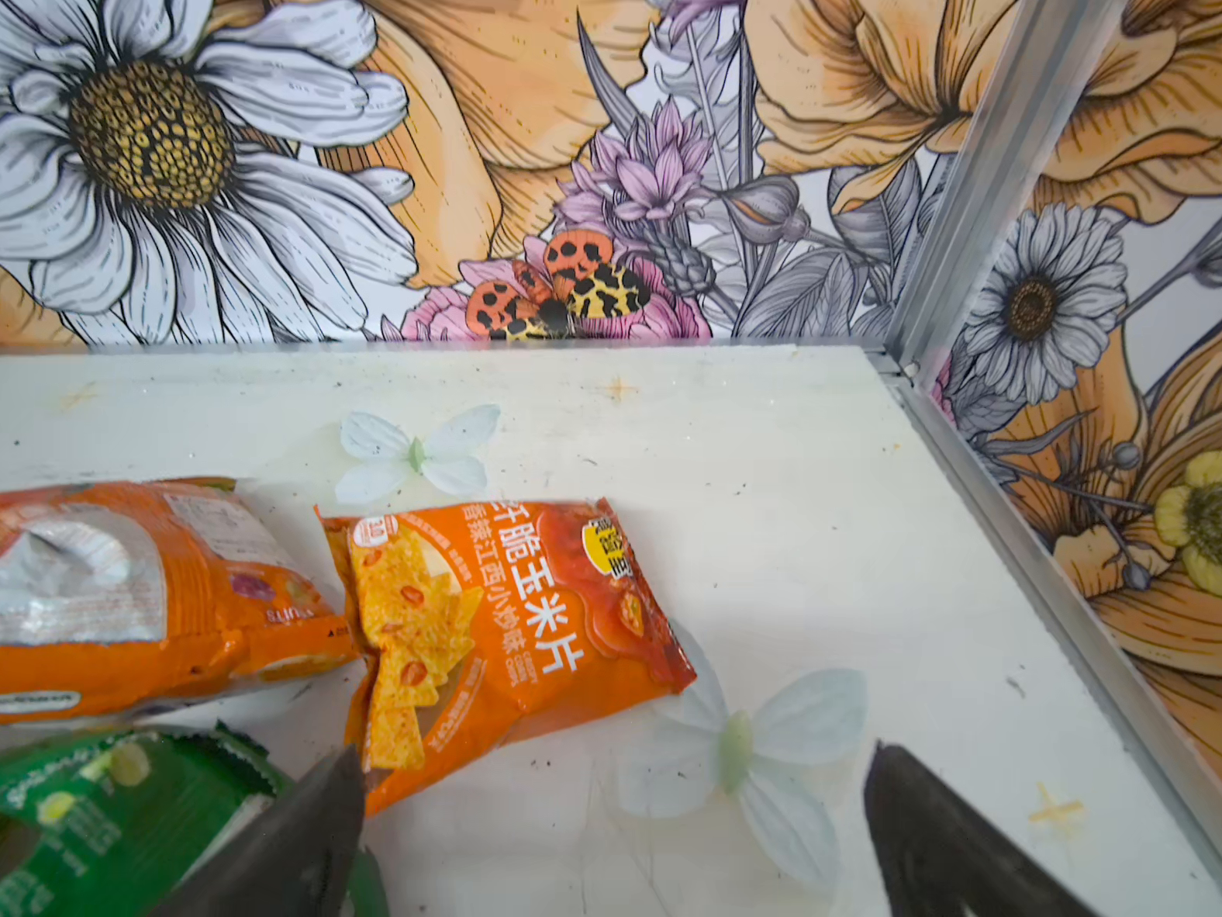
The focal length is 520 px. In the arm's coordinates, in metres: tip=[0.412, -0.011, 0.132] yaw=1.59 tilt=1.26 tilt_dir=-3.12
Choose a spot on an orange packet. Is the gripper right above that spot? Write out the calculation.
Orange packet: pixel (508, 621)
Spot straight below the gripper: (606, 904)
Offset right in the image: about -0.041 m
Offset up in the image: about 0.084 m
Image right, in the arm's axes = (cos(yaw), sin(yaw)) = (cos(1.59), sin(1.59)) = (-0.019, 1.000)
Image up, in the arm's axes = (-sin(yaw), cos(yaw)) = (-1.000, -0.019)
Move = offset right * image right + offset up * image up = -0.041 * (-0.019, 1.000) + 0.084 * (-1.000, -0.019) = (-0.083, -0.043) m
New position = tip + move = (0.412, -0.011) + (-0.083, -0.043) = (0.329, -0.054) m
Length of the move = sqrt((-0.083)^2 + (-0.043)^2) = 0.093 m
Lined up (within 0.02 m)? 0.093 >= 0.02, so no
